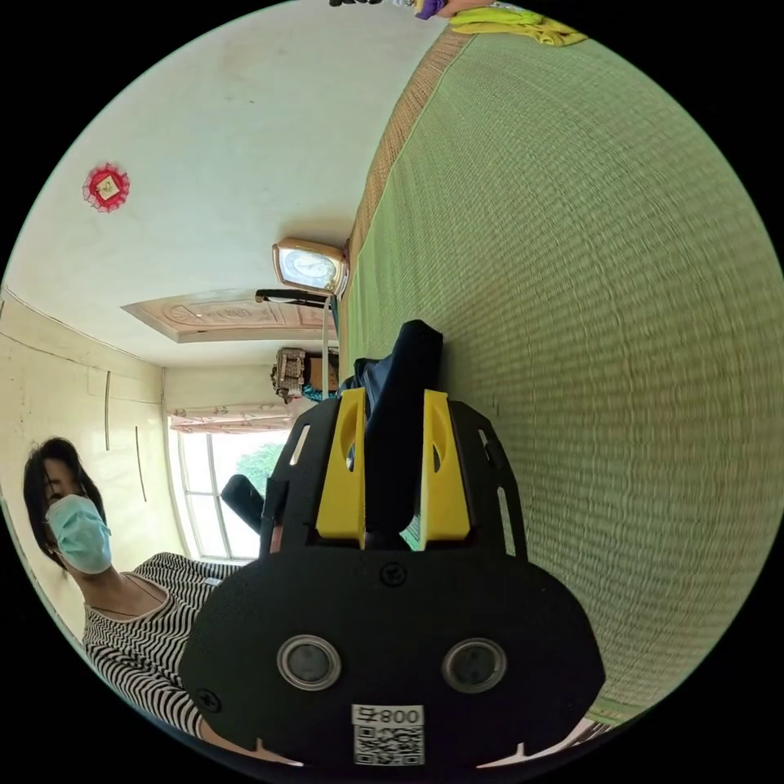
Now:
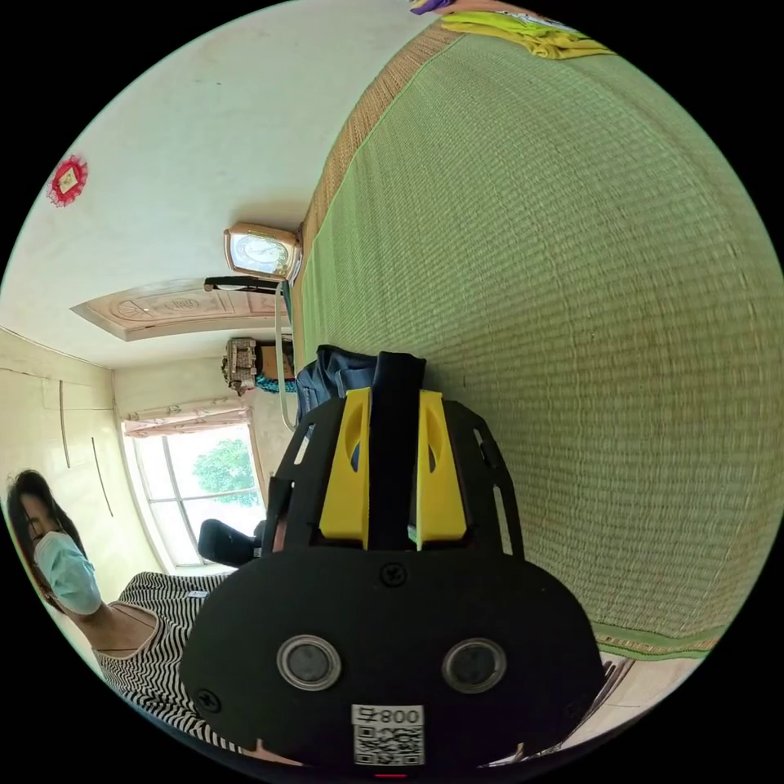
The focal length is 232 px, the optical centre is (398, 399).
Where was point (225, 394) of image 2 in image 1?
[272, 401]
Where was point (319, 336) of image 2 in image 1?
[362, 350]
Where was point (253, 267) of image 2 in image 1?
[302, 281]
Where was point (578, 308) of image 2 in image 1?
[634, 323]
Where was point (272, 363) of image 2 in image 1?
[319, 374]
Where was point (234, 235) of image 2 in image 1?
[283, 250]
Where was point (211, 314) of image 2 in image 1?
[263, 324]
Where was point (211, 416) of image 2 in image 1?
[257, 420]
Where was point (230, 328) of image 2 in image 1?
[282, 339]
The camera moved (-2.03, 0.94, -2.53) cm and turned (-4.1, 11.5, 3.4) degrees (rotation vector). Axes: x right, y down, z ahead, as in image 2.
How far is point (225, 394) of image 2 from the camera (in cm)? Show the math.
Match in image 1: (272, 401)
Lens distortion: too large to triangulate
Estimated depth ≈ 326.1 cm
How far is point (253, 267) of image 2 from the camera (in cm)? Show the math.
Match in image 1: (302, 281)
Lens distortion: too large to triangulate
Estimated depth ≈ 117.4 cm
